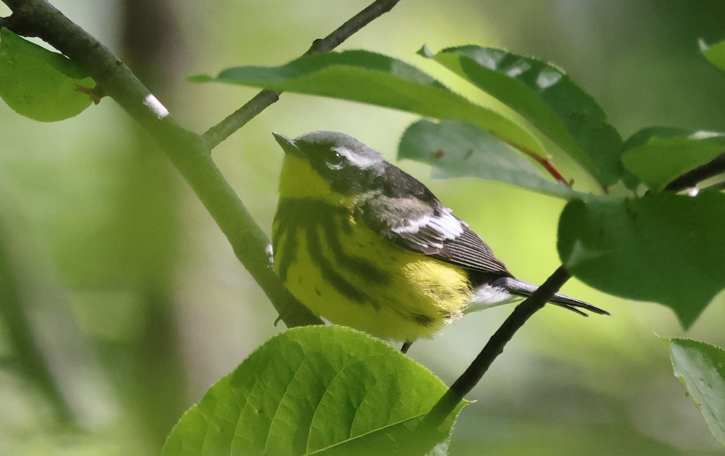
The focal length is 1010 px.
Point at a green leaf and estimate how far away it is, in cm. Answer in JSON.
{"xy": [377, 87], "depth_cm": 27.6}
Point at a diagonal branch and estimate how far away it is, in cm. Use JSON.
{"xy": [493, 348], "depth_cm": 33.9}
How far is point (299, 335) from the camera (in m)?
0.341
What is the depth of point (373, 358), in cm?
34.3
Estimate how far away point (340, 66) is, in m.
0.272
